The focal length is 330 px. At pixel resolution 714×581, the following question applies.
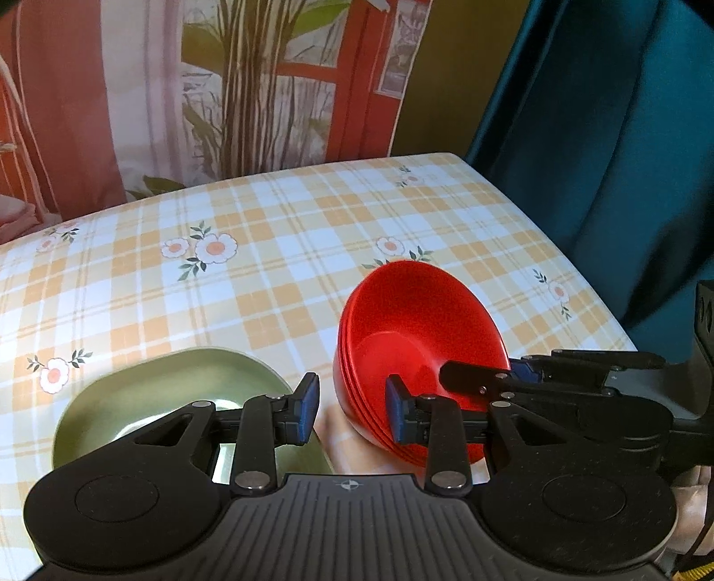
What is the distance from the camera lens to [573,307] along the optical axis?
31.3cm

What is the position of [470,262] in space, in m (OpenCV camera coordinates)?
(0.122, -0.040, 0.323)

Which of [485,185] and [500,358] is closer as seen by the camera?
[500,358]

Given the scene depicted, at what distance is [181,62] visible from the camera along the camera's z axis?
26.4 centimetres

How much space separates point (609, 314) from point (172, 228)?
500mm

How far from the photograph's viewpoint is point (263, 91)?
336 millimetres

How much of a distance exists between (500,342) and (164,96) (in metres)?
0.415

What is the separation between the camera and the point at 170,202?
0.310 metres

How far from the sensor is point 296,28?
280mm

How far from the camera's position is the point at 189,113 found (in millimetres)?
318

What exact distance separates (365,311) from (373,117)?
1.144 ft

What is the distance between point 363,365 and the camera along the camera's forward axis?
7.56 inches

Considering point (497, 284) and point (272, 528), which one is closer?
point (272, 528)

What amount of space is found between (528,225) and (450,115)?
27.6 centimetres

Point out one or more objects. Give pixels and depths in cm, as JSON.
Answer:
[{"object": "bowl", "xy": [415, 322], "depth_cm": 21.2}]

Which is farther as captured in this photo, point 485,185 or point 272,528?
point 485,185

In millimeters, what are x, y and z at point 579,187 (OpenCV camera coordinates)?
(296, -148, 338)

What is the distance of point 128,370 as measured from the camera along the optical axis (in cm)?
15.1
